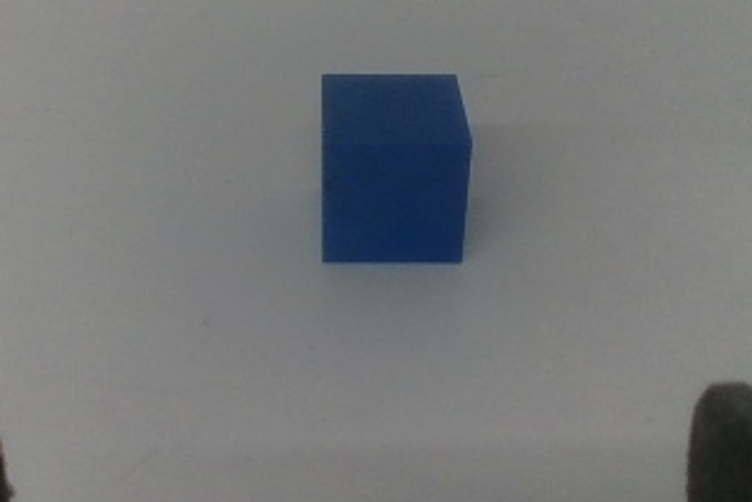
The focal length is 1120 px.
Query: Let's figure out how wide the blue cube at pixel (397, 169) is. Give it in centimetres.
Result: 5 centimetres
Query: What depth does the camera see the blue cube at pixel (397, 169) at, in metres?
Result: 0.37 metres
